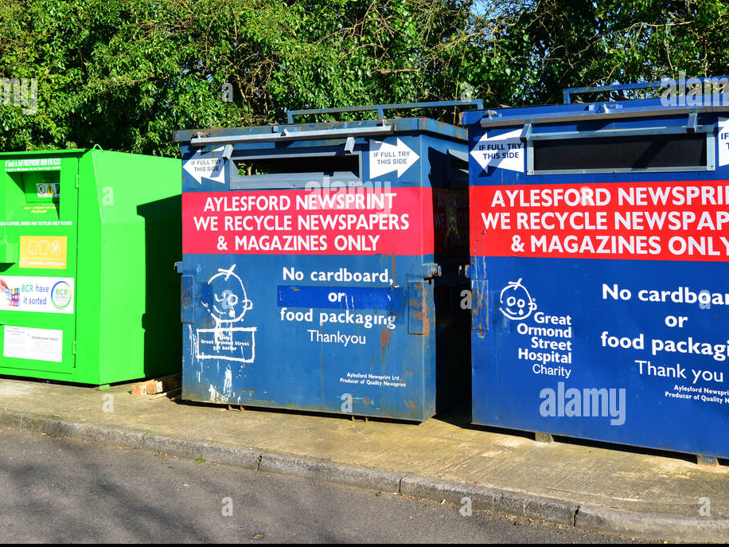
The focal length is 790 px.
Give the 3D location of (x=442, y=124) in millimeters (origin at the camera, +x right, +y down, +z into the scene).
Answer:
(656, -1262, 6652)

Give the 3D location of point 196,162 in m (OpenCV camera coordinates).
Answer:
(-1.53, -1.02, 7.13)

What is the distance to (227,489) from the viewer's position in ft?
17.9

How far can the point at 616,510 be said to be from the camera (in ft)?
15.4

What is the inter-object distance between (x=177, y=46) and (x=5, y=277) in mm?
3867

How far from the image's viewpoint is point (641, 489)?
5046 millimetres

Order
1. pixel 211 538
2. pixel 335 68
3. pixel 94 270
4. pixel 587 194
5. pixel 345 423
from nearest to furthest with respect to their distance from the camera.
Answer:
1. pixel 211 538
2. pixel 587 194
3. pixel 345 423
4. pixel 94 270
5. pixel 335 68

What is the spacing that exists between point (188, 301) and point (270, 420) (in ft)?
4.43

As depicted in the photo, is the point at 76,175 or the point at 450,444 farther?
the point at 76,175

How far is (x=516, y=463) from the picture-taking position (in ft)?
18.3

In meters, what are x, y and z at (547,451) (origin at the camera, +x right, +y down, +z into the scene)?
(1.33, 1.29, 5.86)

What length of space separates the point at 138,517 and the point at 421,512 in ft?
5.71

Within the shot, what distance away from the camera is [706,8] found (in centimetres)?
839

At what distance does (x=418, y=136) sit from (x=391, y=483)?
8.96ft

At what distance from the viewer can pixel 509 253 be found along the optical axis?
6048mm

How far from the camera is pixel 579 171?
5692mm

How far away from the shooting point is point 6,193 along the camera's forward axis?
28.0ft

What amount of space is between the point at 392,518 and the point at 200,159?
3.74 metres

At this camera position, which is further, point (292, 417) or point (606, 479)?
point (292, 417)

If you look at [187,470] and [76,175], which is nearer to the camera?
[187,470]

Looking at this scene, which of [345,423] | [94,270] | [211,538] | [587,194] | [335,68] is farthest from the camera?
[335,68]

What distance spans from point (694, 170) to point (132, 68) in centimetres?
748

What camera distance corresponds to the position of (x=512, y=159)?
19.5ft
